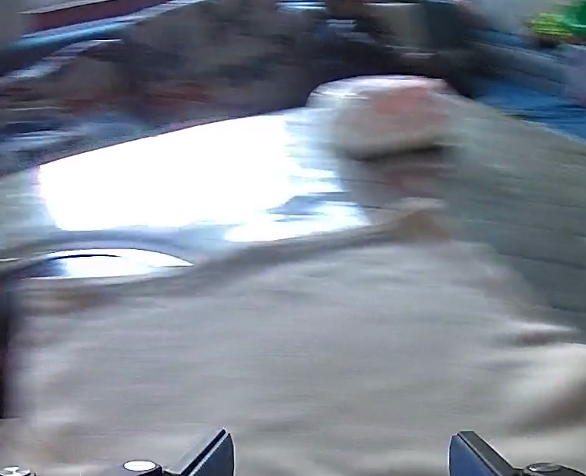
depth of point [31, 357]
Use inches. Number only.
11.0

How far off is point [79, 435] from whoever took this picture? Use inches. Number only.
9.1

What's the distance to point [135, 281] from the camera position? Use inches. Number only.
13.5

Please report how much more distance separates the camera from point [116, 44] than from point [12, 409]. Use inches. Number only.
57.8

